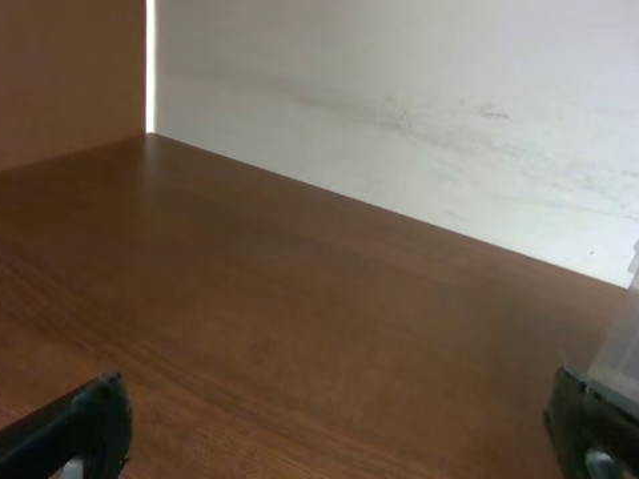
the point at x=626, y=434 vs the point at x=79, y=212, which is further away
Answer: I'd go with the point at x=79, y=212.
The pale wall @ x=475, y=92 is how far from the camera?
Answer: Maybe 534 millimetres.
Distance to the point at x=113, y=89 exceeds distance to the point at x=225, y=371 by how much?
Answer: By about 334 millimetres.
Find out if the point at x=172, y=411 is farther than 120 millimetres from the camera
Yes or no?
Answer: Yes.
